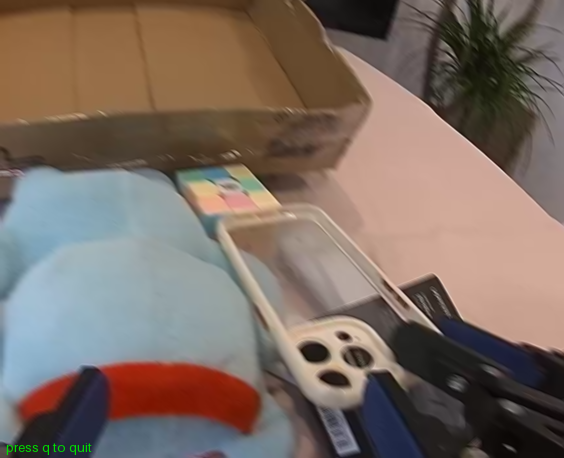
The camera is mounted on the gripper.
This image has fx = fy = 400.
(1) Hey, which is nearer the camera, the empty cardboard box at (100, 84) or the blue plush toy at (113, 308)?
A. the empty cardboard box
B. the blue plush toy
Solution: B. the blue plush toy
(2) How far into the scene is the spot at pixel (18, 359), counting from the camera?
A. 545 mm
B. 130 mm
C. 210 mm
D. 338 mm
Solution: B. 130 mm
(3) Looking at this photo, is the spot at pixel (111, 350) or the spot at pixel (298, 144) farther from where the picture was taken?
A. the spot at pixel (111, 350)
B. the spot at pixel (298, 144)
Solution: B. the spot at pixel (298, 144)
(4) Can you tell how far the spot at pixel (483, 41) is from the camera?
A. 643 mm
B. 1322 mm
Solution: B. 1322 mm
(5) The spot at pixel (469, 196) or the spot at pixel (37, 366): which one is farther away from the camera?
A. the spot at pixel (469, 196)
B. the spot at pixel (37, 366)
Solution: A. the spot at pixel (469, 196)
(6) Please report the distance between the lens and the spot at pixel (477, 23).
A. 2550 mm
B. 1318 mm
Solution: B. 1318 mm
